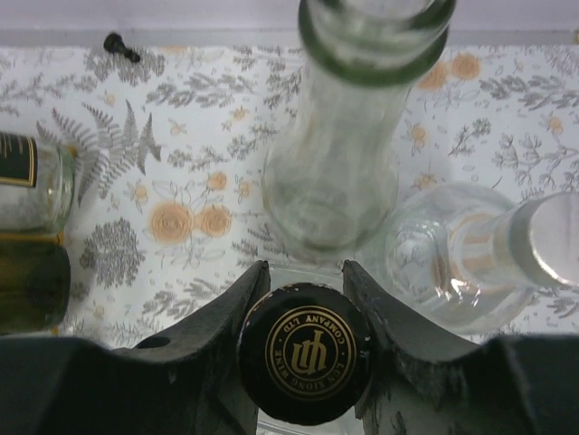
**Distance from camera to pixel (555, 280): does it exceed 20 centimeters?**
no

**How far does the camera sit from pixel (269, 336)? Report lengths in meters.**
Roughly 0.089 meters.

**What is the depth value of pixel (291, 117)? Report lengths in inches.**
The depth is 15.2 inches.

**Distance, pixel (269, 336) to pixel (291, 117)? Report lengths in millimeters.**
roughly 321 millimeters

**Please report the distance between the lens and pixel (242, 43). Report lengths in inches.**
Somewhere near 15.9 inches.

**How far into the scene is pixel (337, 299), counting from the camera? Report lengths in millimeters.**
91 millimeters.

